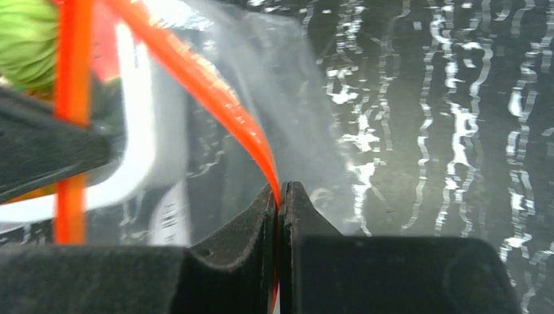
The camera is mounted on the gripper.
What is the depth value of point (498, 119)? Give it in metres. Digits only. 0.341
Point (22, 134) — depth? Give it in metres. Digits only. 0.130
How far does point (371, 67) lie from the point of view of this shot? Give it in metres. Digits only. 0.368
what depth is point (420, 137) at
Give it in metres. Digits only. 0.351
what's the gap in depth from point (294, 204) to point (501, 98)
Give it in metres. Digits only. 0.229
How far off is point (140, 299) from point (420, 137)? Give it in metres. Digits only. 0.358
